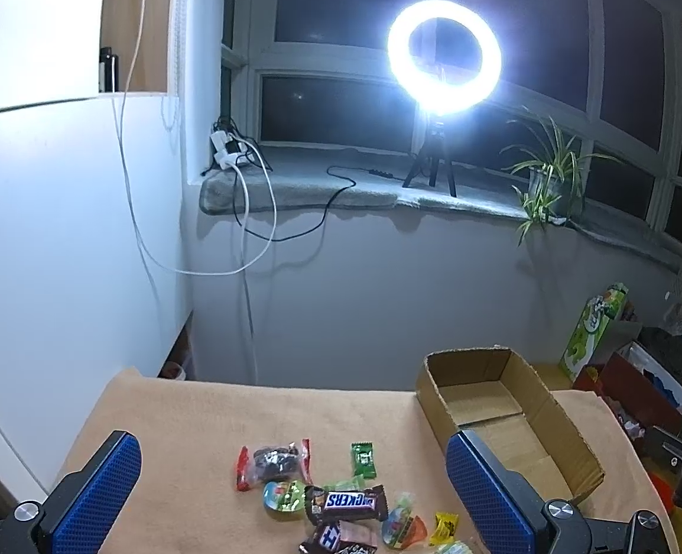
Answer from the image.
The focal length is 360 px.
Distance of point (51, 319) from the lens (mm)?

303

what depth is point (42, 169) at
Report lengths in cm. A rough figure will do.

27

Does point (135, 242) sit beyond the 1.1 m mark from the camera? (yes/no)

No.

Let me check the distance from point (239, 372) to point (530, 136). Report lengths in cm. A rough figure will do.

155

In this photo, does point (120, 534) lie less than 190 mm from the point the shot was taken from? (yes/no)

No.

